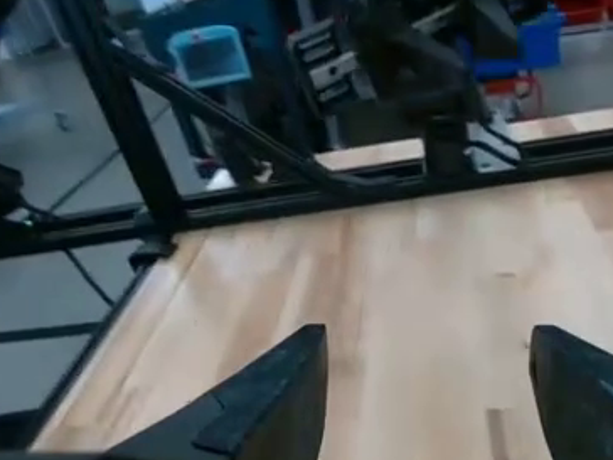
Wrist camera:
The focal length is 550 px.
Which one is closer to the lens, the spot at (527, 235) or the spot at (322, 243), in this image?
spot at (527, 235)
How much distance lies between the spot at (322, 243) and the spot at (595, 164), point to point? Answer in centimeters. Just the number.
33.1
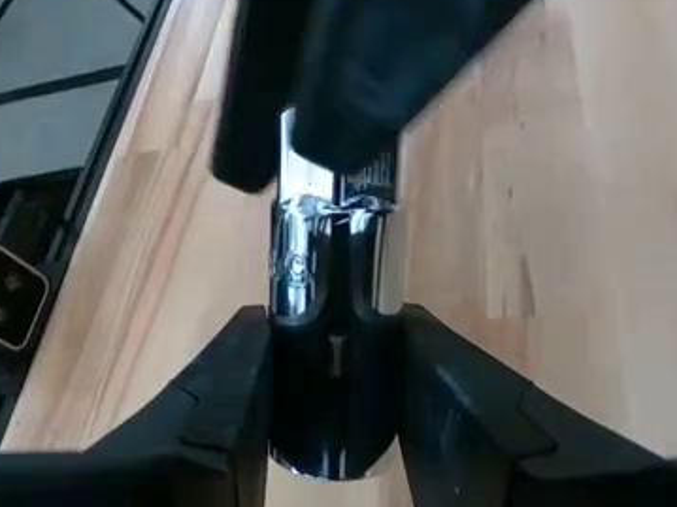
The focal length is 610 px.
Which one is closer to the lens, the spot at (628, 413) or the spot at (232, 440), in this image?
spot at (232, 440)
How much distance lies between the spot at (232, 440) and the spot at (12, 406), point to point? Answer in centimeters. Just the number.
28.5
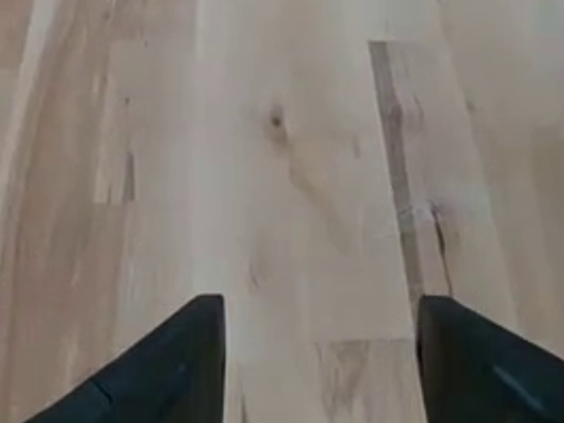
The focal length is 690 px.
Which one is closer to the lens, the spot at (456, 105) or the spot at (201, 398), in this image?
spot at (201, 398)
How much distance lies between the spot at (396, 154) and the spot at (201, 398), point to point? Answer in centimeters. Just the number.
25.7
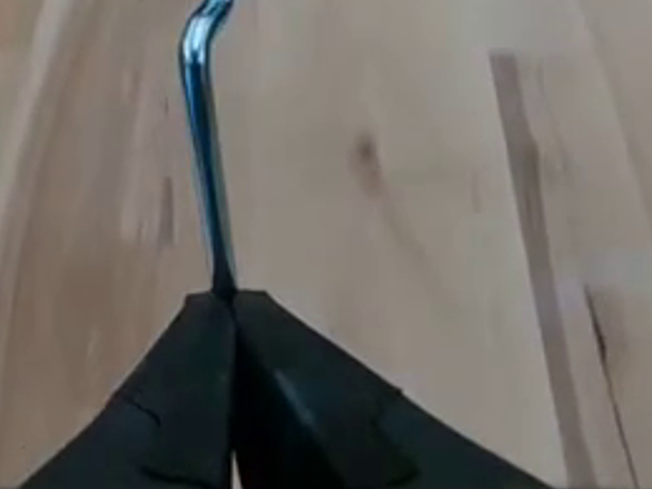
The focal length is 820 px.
Which one is closer to the lens, the spot at (179, 289) or the spot at (399, 410), in this image?
spot at (399, 410)
How much distance lies between the spot at (643, 224) and the spot at (369, 73), point to point? Answer in centimeters. Just the number.
10.7
